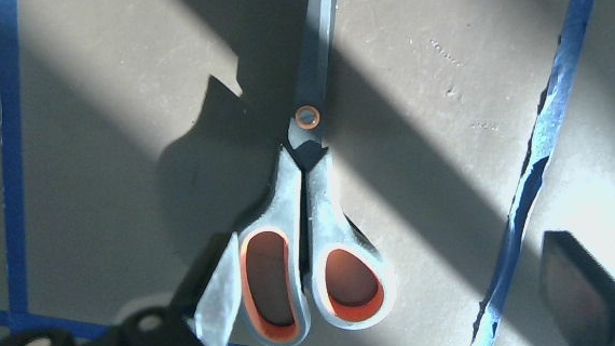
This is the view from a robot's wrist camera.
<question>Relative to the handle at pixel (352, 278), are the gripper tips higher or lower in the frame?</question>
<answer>In the frame, the gripper tips appear higher than the handle at pixel (352, 278).</answer>
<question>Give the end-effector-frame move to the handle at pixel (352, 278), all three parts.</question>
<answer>0.5 inches to the left, 2.1 inches down and 2.8 inches forward to reach the handle at pixel (352, 278).</answer>
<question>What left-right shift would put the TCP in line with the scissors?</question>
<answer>Roughly 1.4 inches to the left.</answer>
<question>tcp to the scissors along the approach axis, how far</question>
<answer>About 2.7 inches, forward only.</answer>
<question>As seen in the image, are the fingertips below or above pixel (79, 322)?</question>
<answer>In the image, the fingertips are above pixel (79, 322).</answer>
